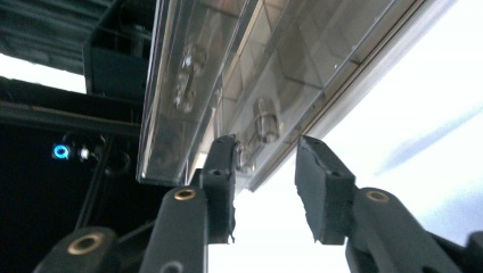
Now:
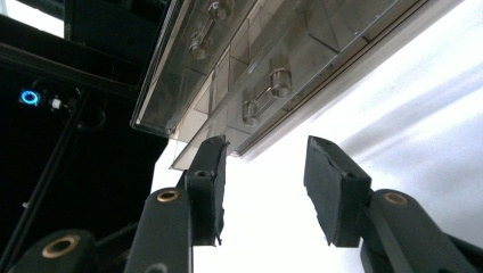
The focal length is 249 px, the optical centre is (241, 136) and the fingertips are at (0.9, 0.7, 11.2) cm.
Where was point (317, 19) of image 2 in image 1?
[294, 58]
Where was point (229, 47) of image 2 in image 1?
[220, 88]
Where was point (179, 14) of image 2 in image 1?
[159, 69]
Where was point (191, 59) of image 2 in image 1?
[180, 111]
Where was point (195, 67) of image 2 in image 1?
[186, 118]
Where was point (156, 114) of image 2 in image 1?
[160, 164]
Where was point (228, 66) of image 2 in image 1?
[222, 107]
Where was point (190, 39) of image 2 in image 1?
[175, 92]
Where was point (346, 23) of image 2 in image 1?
[330, 49]
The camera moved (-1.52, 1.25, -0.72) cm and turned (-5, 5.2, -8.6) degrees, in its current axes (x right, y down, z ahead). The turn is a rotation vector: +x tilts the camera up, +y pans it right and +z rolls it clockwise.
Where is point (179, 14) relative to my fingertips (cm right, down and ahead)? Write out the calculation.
Match in image 1: (159, 69)
Lens distortion: small
Corrected for the turn = (159, 69) rotated by (5, -5.2, 8.6) degrees = (144, 28)
Parallax in x = 144 - 179 = -35 px
Pixels from centre = 144 - 241 = -97 px
Depth = (focal length * move right - pixels from centre * move ahead) / parallax = (249 * (-1.52) - (-97) * (-0.72)) / (-35) = (-378.48 - 69.84) / (-35) = -448.32 / (-35) = 12.8 cm
Right of the camera = (x - centre x) * depth / focal length = (179 - 241) * 12.8 / 249 = -3.2 cm
Down from the camera = (y - centre y) * depth / focal length = (14 - 136) * 12.8 / 249 = -6.3 cm
From the fingertips = (right, down, depth) - fingertips = (-3.2, -6.3, 12.8) - (0.9, 0.7, 11.2) = (-4.1, -7.0, 1.6) cm
Between the fingers? no
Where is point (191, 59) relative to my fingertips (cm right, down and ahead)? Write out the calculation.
Match in image 1: (180, 111)
Lens distortion: small
Corrected for the turn = (180, 111) rotated by (5, -5.2, 8.6) degrees = (161, 77)
Parallax in x = 161 - 191 = -30 px
Pixels from centre = 161 - 241 = -80 px
Depth = (focal length * move right - pixels from centre * move ahead) / parallax = (249 * (-1.52) - (-80) * (-0.72)) / (-30) = (-378.48 - 57.6) / (-30) = -436.08 / (-30) = 14.5 cm
Right of the camera = (x - centre x) * depth / focal length = (191 - 241) * 14.5 / 249 = -2.9 cm
Down from the camera = (y - centre y) * depth / focal length = (59 - 136) * 14.5 / 249 = -4.5 cm
From the fingertips = (right, down, depth) - fingertips = (-2.9, -4.5, 14.5) - (0.9, 0.7, 11.2) = (-3.8, -5.2, 3.3) cm
Between the fingers? no
